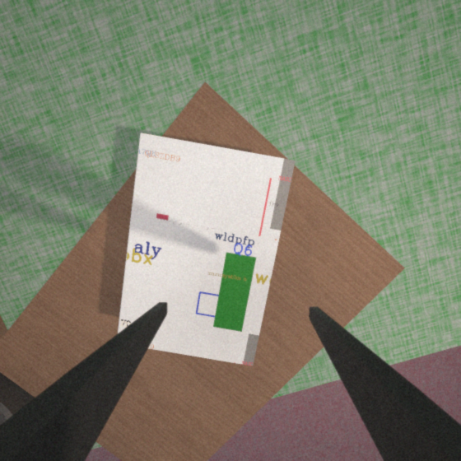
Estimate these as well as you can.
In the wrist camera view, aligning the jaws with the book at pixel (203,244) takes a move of 2.8cm to the left and 2.6cm up.
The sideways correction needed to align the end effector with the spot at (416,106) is 16.2cm to the right.
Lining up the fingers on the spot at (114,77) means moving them 11.4cm to the left and 17.5cm up.
